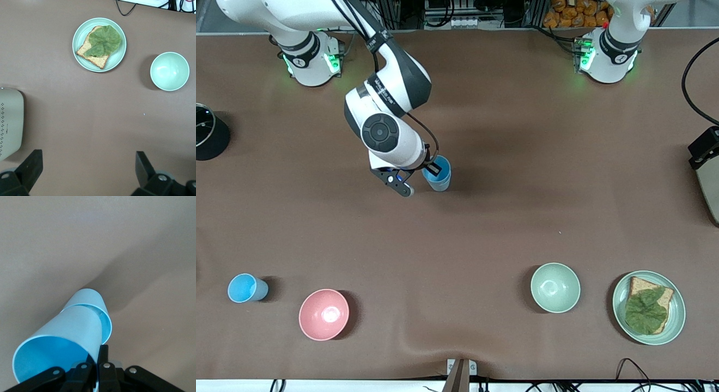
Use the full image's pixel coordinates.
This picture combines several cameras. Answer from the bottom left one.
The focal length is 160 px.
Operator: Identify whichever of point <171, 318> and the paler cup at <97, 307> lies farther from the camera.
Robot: Point <171, 318>
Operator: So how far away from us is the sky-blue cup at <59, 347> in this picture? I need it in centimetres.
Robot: 20.2 centimetres
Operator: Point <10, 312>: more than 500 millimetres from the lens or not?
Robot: Nope
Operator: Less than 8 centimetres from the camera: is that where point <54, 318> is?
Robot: Nope
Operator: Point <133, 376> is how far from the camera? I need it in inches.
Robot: 4.0 inches
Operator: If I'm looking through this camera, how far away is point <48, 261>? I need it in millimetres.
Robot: 260 millimetres
